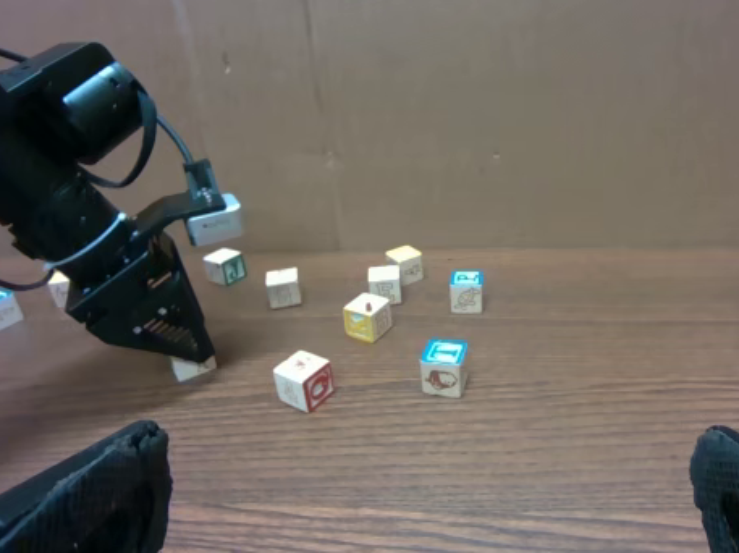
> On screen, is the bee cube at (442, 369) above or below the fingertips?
above
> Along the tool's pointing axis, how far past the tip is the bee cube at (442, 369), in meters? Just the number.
0.245
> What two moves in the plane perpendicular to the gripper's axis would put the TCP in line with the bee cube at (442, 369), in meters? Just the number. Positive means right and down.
-0.002, 0.161
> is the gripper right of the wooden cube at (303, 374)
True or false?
true
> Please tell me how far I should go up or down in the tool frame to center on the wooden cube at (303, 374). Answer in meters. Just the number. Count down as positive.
0.161
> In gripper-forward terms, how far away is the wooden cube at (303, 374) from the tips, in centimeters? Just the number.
23.8
